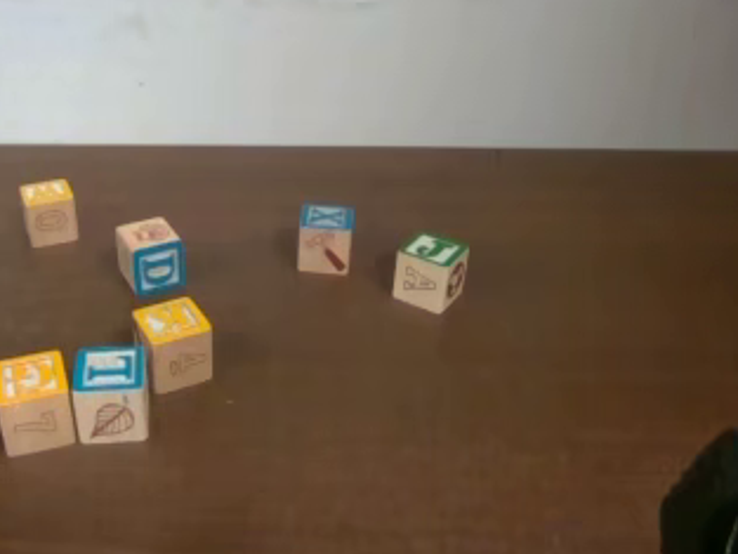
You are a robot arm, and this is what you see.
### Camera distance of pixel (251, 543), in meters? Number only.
0.295

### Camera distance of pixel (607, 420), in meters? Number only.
0.377

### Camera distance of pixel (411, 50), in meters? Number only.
0.593

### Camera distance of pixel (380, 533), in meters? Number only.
0.307

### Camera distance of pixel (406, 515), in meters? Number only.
0.316

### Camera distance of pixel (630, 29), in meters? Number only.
0.608

